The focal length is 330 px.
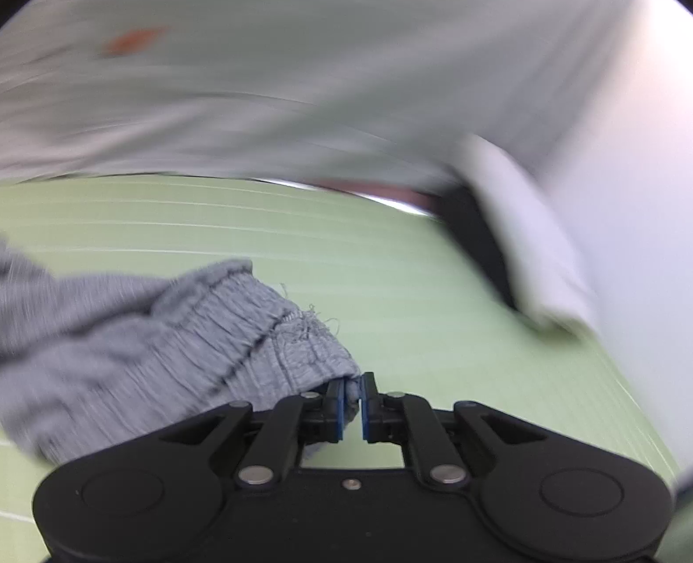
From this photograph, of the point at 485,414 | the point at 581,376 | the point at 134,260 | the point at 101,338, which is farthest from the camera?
the point at 581,376

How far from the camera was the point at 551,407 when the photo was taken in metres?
0.306

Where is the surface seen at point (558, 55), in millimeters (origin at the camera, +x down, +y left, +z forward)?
(-407, -367, 386)

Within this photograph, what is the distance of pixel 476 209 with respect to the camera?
0.495 meters

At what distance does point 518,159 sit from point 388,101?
0.327 m

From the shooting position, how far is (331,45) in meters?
0.350

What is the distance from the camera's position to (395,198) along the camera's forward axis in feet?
1.833

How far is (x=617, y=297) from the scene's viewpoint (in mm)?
464

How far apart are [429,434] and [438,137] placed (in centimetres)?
54.2

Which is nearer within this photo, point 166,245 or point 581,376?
point 166,245

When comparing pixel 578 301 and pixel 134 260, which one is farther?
pixel 578 301

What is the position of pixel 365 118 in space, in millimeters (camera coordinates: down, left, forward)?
(-241, -26, 446)

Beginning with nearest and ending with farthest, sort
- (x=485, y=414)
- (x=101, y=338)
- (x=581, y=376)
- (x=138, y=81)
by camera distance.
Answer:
(x=485, y=414), (x=101, y=338), (x=138, y=81), (x=581, y=376)

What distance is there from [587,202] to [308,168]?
541 millimetres

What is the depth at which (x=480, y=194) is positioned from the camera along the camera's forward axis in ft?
1.637

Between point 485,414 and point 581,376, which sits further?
point 581,376

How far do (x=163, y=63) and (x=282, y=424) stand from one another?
435 mm

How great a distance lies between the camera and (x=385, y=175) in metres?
0.529

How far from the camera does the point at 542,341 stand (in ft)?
1.331

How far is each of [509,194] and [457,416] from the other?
1.502 feet

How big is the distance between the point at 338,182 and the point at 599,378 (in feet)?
1.761

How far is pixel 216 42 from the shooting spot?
30.4 centimetres

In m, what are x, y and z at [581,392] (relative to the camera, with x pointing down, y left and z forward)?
(0.150, -0.325, 0.352)
